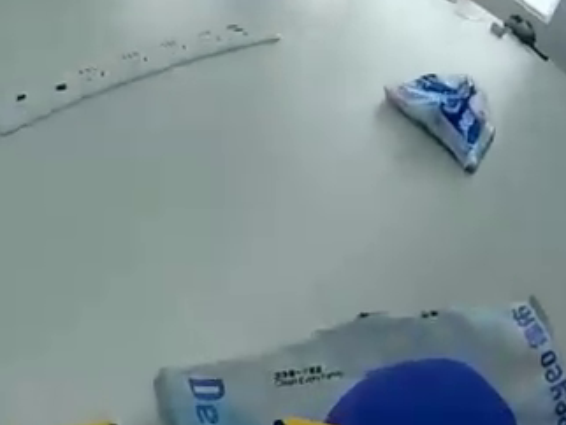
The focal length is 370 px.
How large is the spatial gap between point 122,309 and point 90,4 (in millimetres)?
406

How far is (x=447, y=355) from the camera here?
162 mm

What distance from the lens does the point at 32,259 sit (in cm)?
15.4

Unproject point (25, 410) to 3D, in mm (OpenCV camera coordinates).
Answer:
(-105, 82, 110)

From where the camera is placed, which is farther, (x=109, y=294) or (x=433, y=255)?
(x=433, y=255)

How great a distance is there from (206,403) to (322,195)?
0.15 m

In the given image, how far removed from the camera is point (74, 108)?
9.15 inches

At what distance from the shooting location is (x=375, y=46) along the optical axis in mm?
440

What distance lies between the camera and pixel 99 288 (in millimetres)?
155

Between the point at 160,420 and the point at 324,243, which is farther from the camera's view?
the point at 324,243

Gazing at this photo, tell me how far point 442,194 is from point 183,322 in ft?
0.72

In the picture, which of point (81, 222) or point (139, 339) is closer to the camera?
point (139, 339)

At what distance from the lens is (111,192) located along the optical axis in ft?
0.63

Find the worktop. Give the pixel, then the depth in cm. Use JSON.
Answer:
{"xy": [204, 178], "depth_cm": 21.6}

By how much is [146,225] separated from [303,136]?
0.443 ft

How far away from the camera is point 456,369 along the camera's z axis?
6.03 inches

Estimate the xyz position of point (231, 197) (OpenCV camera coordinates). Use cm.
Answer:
(-3.0, -0.9, 21.2)

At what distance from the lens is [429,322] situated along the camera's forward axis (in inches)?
6.79
